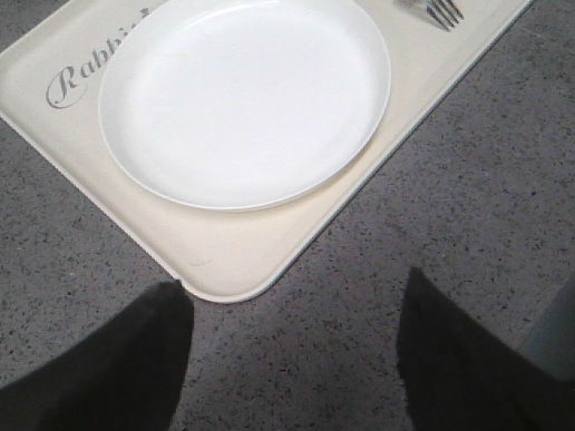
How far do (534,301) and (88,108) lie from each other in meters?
0.300

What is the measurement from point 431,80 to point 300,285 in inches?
6.21

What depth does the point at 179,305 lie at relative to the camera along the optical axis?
0.381 feet

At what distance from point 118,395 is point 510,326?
234 millimetres

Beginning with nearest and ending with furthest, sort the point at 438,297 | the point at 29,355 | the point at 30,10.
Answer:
the point at 438,297
the point at 29,355
the point at 30,10

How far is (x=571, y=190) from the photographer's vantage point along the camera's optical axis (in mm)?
302

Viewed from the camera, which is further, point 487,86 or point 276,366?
point 487,86

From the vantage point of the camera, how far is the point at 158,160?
1.118 ft

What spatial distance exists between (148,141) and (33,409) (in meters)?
0.291

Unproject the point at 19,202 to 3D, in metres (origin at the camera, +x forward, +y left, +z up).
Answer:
(0.347, 0.168, 0.009)

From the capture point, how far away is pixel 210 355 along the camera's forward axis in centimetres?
28.8

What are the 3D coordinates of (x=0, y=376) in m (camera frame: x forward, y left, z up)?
(0.298, 0.153, -0.086)

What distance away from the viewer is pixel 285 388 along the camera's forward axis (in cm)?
27.6

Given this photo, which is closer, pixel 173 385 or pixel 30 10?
pixel 173 385

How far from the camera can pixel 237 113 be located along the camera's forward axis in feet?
1.152

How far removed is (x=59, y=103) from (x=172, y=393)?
319mm

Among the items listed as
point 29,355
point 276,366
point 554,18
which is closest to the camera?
point 276,366

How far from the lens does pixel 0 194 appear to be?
0.353 meters

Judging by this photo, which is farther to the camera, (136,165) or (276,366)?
(136,165)

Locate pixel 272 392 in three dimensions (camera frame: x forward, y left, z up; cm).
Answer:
(27.5, 0.7, -8.8)

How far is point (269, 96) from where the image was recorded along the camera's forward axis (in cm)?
35.4

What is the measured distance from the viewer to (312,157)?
12.92 inches

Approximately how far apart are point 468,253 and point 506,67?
132 mm
